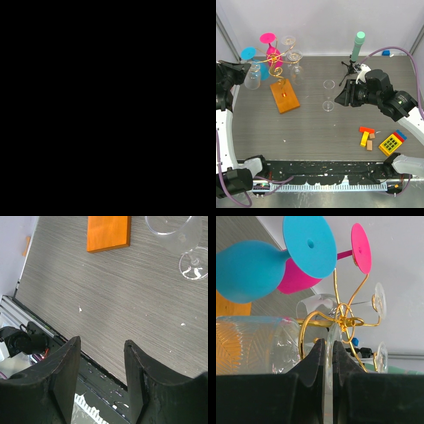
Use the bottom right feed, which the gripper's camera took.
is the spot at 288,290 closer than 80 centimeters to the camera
Yes
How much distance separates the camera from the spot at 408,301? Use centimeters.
67.6
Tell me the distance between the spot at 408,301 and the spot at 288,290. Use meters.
0.500
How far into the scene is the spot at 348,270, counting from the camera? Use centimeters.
63.8
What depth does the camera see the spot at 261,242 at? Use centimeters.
24.7
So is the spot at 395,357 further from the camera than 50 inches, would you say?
No
